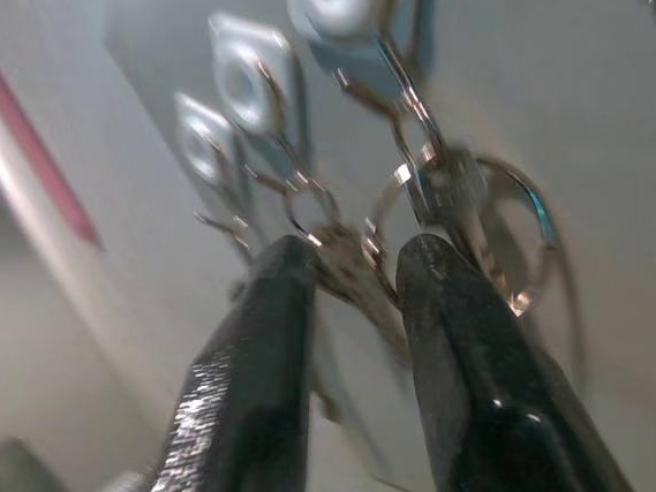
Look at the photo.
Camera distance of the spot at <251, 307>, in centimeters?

Roughly 7 centimeters

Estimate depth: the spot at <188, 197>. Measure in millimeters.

Roughly 272 millimeters

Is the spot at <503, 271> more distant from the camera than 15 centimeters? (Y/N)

N

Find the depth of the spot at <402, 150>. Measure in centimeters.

Roughly 12 centimeters

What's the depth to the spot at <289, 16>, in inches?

Roughly 5 inches

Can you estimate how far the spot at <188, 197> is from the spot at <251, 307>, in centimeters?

Roughly 21 centimeters

